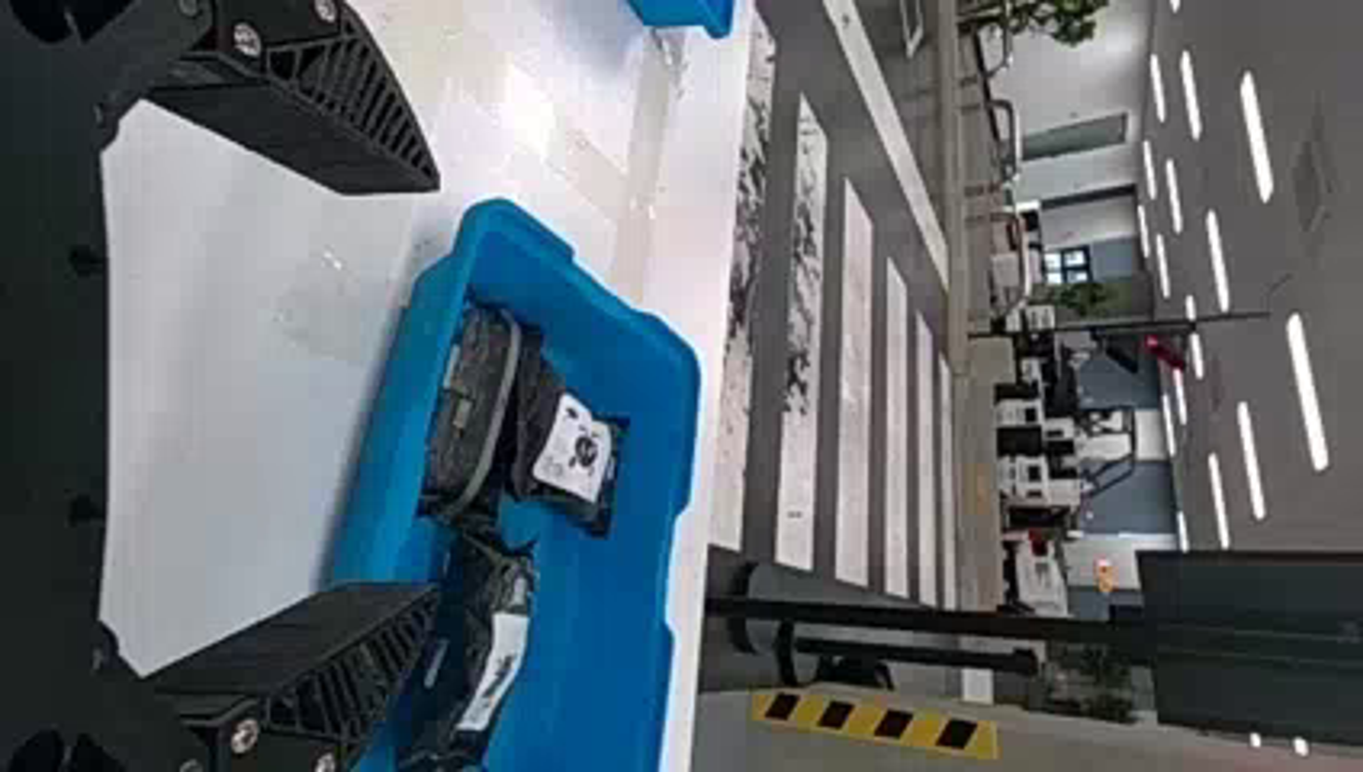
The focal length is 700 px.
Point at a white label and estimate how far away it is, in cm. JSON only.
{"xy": [573, 458], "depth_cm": 43.8}
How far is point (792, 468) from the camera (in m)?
2.957
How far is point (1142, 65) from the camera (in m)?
8.107
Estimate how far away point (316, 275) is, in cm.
34.6
